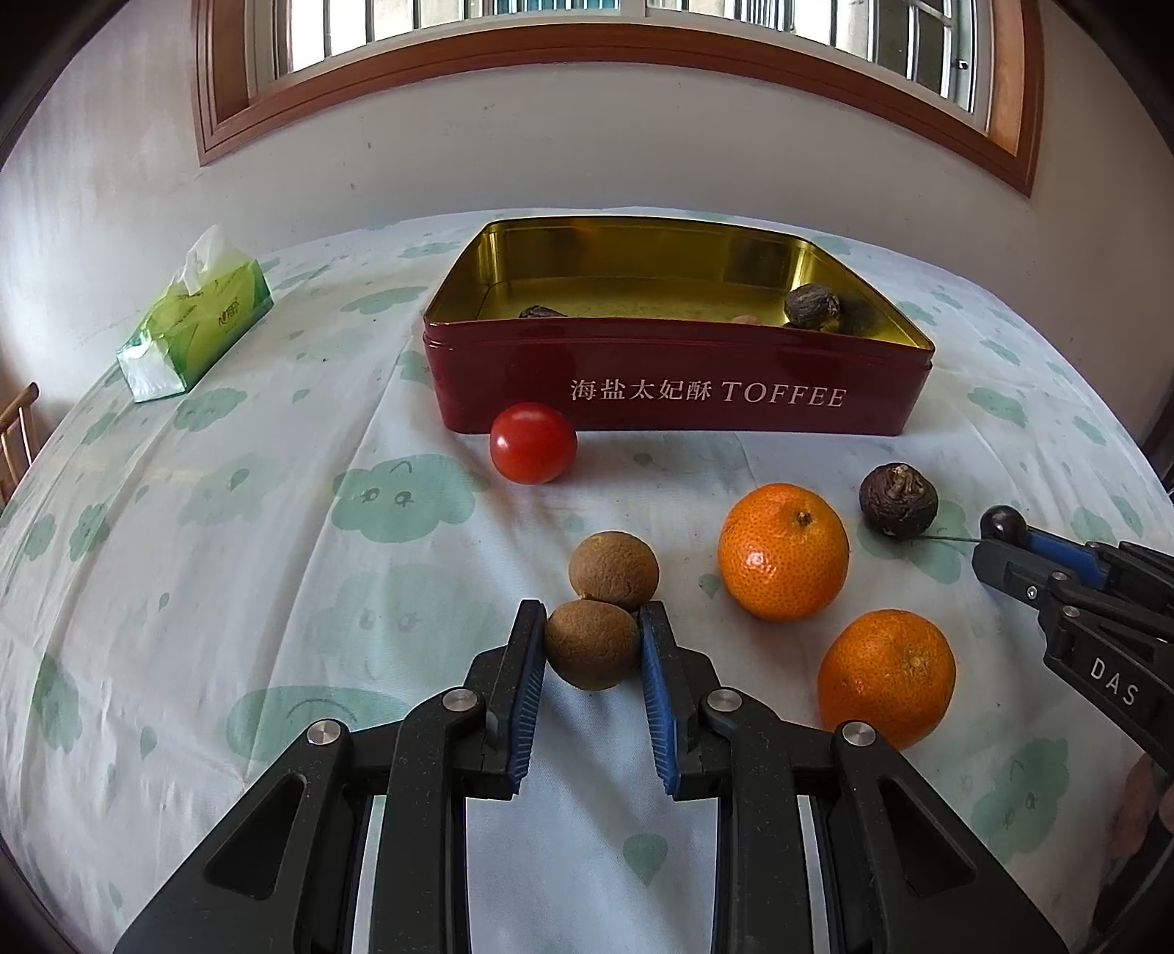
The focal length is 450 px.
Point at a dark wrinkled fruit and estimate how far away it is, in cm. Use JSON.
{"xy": [897, 498], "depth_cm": 14.3}
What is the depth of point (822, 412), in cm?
18.3
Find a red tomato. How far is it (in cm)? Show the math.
Position in the image: (533, 443)
Endpoints: (489, 443), (577, 443)
Size in pixels = 577 - 489 = 88 px
Real size ~ 3.1 cm
Depth = focal length * real size / size in pixels = 450 * 3.1 / 88 = 15.9 cm
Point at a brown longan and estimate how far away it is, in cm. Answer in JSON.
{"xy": [591, 643], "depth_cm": 10.5}
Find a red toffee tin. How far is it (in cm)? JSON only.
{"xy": [661, 381], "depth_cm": 17.2}
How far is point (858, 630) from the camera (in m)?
0.10
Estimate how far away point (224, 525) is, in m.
0.15
